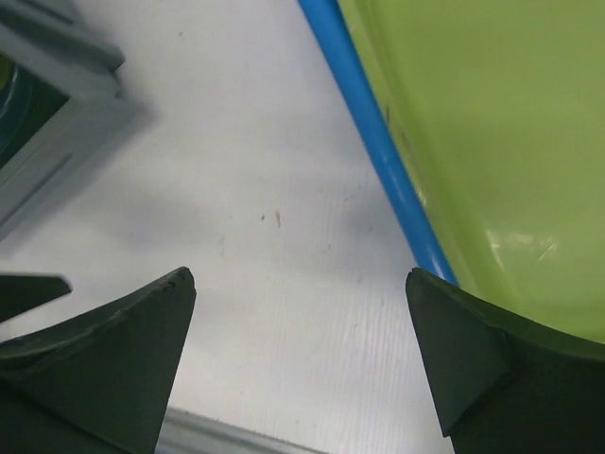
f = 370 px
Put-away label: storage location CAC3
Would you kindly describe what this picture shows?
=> A slightly blurry view past two dark gripper jaws shows a pale surface with small marks, a yellow-green item with a blue edge on the right, and a grey object at the upper left.
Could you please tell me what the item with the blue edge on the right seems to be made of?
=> It seems to be made of smooth plastic.
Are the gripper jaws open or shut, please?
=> They are open.
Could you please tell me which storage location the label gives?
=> CAC3
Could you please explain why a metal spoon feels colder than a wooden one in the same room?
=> Metal conducts heat away from your hand faster than wood does.
Estimate depth: the spot near (66, 113). Round it. Say it as you would aloud.
=> thirty-two centimetres
